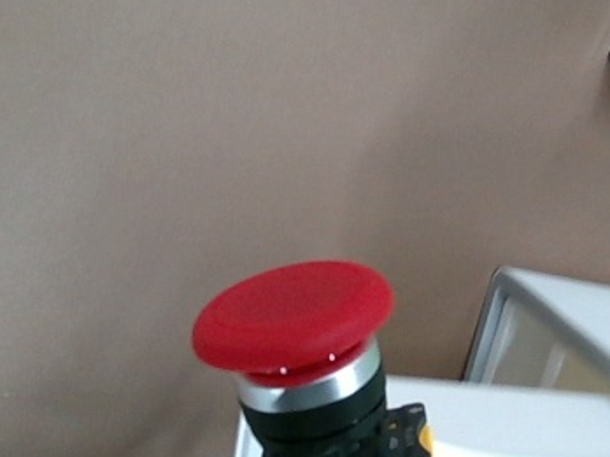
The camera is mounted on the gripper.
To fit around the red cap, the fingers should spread 0.04 metres.
